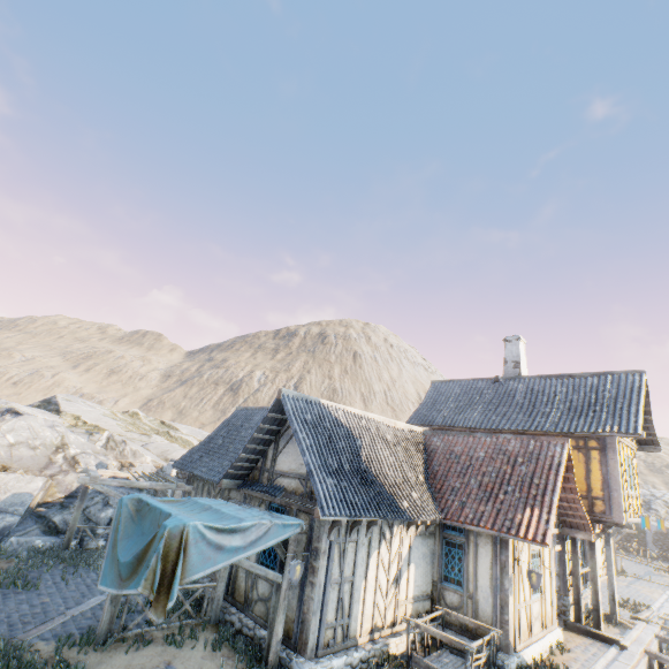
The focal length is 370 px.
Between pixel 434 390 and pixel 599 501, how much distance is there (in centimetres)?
942

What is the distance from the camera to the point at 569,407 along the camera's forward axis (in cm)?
1596

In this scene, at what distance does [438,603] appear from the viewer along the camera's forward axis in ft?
37.2

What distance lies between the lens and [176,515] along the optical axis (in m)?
7.64

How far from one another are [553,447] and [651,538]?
36.7 metres

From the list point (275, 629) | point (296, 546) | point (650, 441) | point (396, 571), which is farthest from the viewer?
point (650, 441)

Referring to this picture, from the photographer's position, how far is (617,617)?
14700mm

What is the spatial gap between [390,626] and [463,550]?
3.05 metres

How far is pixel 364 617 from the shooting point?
31.0ft

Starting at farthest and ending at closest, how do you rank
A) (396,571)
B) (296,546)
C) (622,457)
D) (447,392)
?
(447,392) → (622,457) → (396,571) → (296,546)

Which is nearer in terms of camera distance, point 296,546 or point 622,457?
point 296,546

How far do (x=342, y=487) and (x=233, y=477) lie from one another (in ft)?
14.4

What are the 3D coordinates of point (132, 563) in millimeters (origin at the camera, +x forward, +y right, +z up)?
(7464, -4070, -4676)

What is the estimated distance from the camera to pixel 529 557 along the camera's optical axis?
11474 mm

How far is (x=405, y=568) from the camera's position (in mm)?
10922

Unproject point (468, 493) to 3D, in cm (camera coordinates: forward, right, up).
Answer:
(1218, 444, -535)

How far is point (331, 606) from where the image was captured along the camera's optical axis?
8.81 m

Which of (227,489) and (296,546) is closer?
(296,546)

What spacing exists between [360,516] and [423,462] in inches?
218

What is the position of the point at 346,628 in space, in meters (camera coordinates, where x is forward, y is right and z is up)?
(9.04, 0.29, -7.28)

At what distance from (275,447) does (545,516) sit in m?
8.08

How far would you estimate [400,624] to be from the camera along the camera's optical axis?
10.4 m

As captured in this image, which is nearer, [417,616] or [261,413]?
[417,616]
